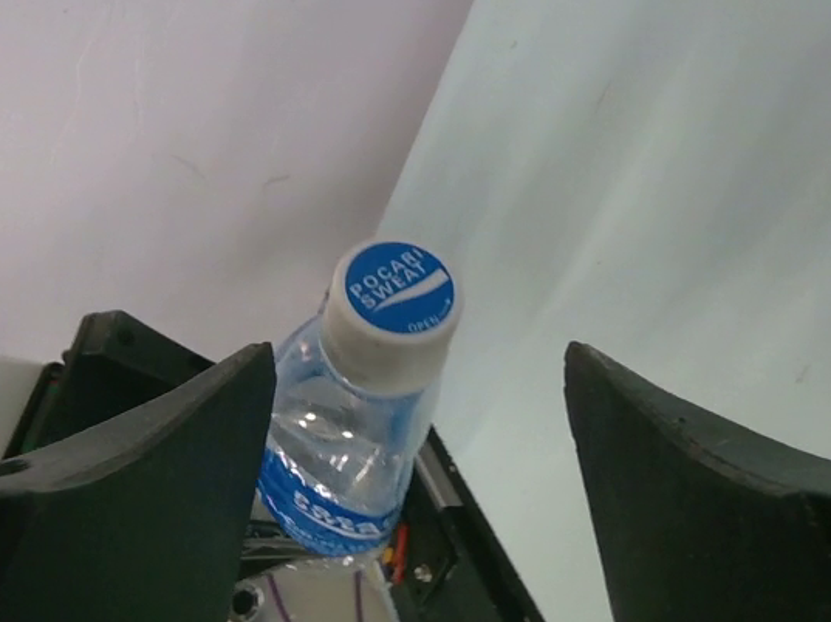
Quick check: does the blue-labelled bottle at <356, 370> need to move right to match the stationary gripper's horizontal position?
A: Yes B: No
A
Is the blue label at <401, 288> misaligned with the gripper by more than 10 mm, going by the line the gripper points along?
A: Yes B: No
A
